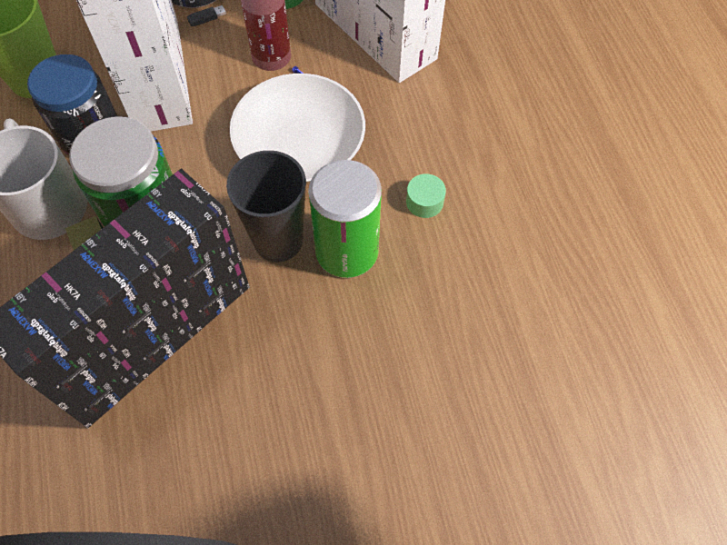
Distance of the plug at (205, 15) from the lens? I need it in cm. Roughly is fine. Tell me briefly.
Depth: 89 cm.
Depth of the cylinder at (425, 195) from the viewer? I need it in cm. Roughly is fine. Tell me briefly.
76 cm.
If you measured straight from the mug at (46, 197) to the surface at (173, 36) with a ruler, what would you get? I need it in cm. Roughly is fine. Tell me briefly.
23 cm or so.
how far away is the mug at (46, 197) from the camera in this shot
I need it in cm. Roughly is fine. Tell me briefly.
Close to 71 cm.
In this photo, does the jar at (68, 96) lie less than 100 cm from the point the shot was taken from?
yes
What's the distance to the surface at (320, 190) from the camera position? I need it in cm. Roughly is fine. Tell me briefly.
Roughly 65 cm from the viewpoint.
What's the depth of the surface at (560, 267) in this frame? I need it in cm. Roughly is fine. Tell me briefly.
It's roughly 75 cm from the lens.
